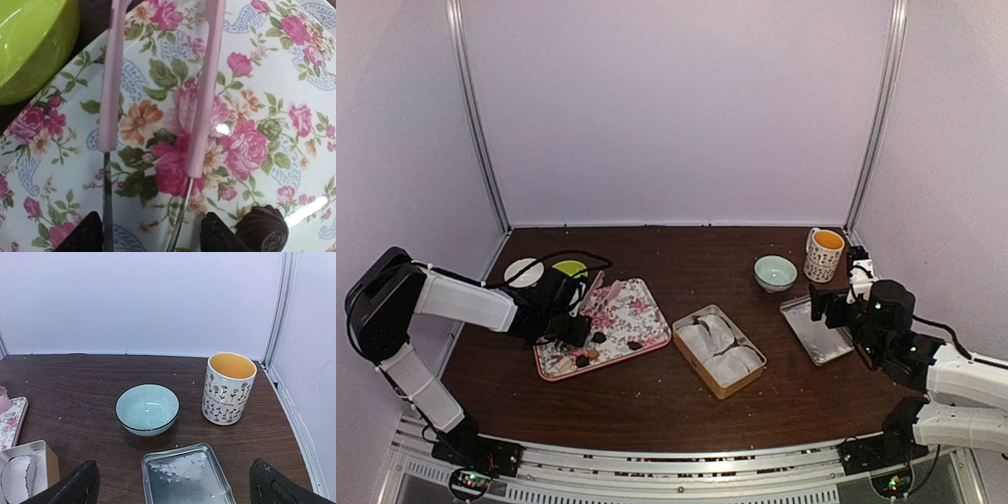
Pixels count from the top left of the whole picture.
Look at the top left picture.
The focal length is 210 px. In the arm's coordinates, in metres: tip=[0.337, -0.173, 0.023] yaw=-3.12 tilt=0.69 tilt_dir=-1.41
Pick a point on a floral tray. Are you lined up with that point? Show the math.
Floral tray: pixel (292, 84)
Going straight down, the gripper lands at: (153, 220)
Gap right in the image: about 0.085 m
Gap up in the image: about 0.072 m
Image right, in the arm's axes = (cos(yaw), sin(yaw)) = (cos(-3.12), sin(-3.12)) = (-1.000, -0.022)
Image up, in the arm's axes = (-sin(yaw), cos(yaw)) = (0.022, -1.000)
Move = gap right * image right + gap up * image up = 0.085 * (-1.000, -0.022) + 0.072 * (0.022, -1.000) = (-0.083, -0.074) m
Goal = tip + move = (0.337, -0.173) + (-0.083, -0.074) = (0.254, -0.247) m
Distance to move = sqrt((-0.083)^2 + (-0.074)^2) = 0.111 m
Lined up (within 0.02 m)? 0.111 >= 0.02, so no
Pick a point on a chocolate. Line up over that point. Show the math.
Chocolate: pixel (263, 231)
Going straight down, the gripper lands at: (153, 220)
Gap right in the image: about 0.054 m
Gap up in the image: about -0.005 m
Image right, in the arm's axes = (cos(yaw), sin(yaw)) = (cos(-3.12), sin(-3.12)) = (-1.000, -0.022)
Image up, in the arm's axes = (-sin(yaw), cos(yaw)) = (0.022, -1.000)
Move = gap right * image right + gap up * image up = 0.054 * (-1.000, -0.022) + (-0.005) * (0.022, -1.000) = (-0.054, 0.004) m
Goal = tip + move = (0.337, -0.173) + (-0.054, 0.004) = (0.283, -0.169) m
Distance to move = sqrt((-0.054)^2 + 0.004^2) = 0.054 m
Lined up to begin with (within 0.02 m)? 0.054 >= 0.02, so no
